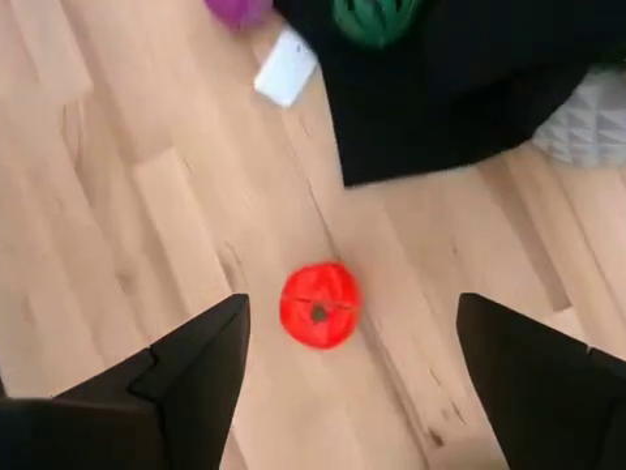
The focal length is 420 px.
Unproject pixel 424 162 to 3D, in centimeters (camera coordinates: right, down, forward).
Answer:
(8.3, -5.4, 31.4)

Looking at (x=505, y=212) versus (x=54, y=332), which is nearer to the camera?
(x=505, y=212)

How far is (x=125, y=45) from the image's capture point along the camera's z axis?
36.3 centimetres

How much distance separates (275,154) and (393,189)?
9.7 centimetres

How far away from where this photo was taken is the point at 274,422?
1.139 ft

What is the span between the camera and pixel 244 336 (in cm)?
9.9

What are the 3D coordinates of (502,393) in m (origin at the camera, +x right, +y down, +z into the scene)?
(0.039, 0.032, 0.085)

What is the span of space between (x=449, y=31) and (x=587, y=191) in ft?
0.517

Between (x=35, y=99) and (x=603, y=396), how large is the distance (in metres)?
0.457

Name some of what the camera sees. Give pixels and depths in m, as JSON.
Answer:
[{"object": "red fruit", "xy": [320, 307], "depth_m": 0.281}]

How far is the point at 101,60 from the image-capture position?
0.368 meters

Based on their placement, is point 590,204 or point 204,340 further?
point 590,204

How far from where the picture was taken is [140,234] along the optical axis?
1.194 ft

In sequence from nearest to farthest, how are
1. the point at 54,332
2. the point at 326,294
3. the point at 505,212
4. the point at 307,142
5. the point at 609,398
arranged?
1. the point at 609,398
2. the point at 326,294
3. the point at 505,212
4. the point at 307,142
5. the point at 54,332

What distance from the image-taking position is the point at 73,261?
377 mm

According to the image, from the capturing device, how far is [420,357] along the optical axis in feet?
1.067

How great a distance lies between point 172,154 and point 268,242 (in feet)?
0.360

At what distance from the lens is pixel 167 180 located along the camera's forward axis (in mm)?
358
